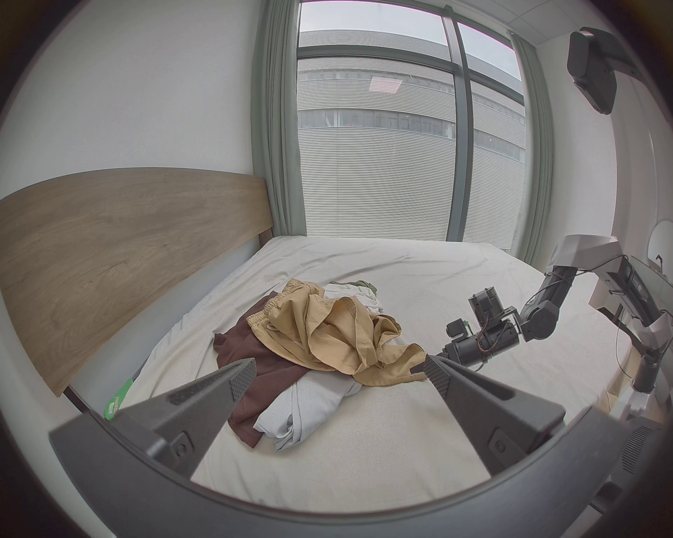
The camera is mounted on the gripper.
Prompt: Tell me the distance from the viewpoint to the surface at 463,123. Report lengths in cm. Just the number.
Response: 105.9

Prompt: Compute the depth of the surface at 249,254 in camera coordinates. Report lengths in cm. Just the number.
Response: 111.4

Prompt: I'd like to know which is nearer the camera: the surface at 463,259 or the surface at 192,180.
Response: surface at 192,180

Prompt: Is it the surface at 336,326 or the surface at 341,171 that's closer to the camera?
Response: surface at 336,326

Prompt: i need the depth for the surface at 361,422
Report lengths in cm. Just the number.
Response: 26.1

